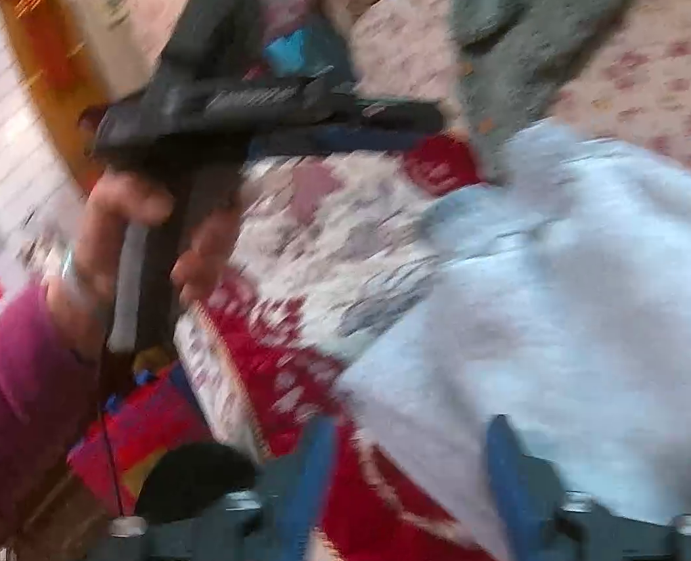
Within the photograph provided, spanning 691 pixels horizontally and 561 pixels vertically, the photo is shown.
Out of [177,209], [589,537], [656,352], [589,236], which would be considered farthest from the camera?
[177,209]

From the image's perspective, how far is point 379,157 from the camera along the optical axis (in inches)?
25.95

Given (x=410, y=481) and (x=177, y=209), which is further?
(x=410, y=481)

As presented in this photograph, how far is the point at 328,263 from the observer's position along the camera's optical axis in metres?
0.500

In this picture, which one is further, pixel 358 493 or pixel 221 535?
pixel 358 493

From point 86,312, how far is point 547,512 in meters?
0.247

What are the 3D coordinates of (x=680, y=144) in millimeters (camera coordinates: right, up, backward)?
(372, 171, -324)

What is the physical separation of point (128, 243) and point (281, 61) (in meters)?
0.982

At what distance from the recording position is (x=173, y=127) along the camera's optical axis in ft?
0.511

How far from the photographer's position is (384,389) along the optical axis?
187 mm

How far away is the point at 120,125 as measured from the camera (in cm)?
15.8

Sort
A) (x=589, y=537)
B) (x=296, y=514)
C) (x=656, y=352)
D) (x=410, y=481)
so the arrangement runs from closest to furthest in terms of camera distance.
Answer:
(x=589, y=537) → (x=296, y=514) → (x=656, y=352) → (x=410, y=481)

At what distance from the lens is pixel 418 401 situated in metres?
0.167

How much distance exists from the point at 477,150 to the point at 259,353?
428 mm

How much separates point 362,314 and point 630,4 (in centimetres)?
53.0

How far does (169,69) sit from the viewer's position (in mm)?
163

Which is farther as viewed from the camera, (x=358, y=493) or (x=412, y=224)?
(x=412, y=224)

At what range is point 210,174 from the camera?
19.4cm

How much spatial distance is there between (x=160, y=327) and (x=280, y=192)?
0.448 meters

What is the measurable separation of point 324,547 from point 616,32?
64.4 centimetres

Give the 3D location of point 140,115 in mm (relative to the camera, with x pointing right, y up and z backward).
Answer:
(-97, 76, -158)

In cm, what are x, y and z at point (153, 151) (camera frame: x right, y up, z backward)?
(-9.3, 6.2, -17.0)

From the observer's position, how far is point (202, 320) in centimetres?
52.6
